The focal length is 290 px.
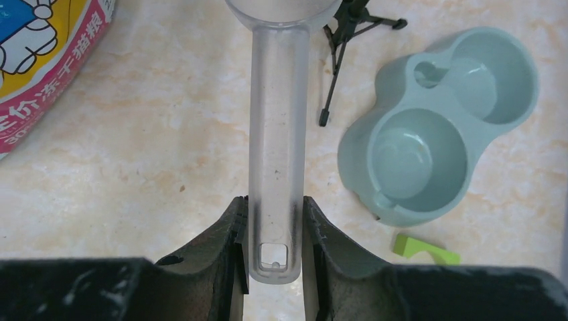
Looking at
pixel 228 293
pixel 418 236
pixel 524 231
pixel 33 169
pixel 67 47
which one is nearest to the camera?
pixel 228 293

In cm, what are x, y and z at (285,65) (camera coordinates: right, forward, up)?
(0.1, 12.1, 4.1)

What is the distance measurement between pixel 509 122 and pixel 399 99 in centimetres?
15.1

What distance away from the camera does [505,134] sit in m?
0.418

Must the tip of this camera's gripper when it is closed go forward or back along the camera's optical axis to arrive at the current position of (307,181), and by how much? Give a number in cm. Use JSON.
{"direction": "forward", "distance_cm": 21.4}

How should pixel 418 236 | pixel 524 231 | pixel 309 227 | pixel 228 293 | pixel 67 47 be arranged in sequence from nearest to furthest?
pixel 228 293, pixel 309 227, pixel 67 47, pixel 418 236, pixel 524 231

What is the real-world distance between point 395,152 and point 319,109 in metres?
0.117

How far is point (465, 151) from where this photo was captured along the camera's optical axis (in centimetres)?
34.5

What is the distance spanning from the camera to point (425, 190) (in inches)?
14.82

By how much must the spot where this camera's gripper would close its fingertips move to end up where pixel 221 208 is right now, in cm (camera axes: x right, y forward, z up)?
(-7.0, 19.4, -3.4)

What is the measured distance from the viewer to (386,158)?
38.0 centimetres

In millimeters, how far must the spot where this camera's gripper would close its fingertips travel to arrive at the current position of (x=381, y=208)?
220

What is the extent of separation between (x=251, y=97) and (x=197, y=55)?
27.0 centimetres

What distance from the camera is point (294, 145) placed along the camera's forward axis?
0.121 m

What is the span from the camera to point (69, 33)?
9.97 inches

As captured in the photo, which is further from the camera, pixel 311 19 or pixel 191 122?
pixel 191 122

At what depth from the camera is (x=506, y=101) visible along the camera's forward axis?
0.394 meters

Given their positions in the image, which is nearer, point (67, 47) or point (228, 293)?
point (228, 293)

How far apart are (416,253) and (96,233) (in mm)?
387

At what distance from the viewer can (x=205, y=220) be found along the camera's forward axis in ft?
1.109

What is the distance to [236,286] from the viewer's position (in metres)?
0.087

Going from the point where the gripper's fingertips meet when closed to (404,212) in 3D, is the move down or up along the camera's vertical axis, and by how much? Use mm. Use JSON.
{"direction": "down", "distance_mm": 36}

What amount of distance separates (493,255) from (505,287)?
1.514 feet

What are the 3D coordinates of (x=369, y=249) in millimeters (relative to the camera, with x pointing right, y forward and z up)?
(108, 367, -110)

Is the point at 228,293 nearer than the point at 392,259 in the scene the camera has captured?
Yes

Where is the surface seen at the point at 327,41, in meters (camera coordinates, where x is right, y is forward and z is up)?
(0.059, 0.388, 0.162)

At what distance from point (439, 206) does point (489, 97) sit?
0.193 metres
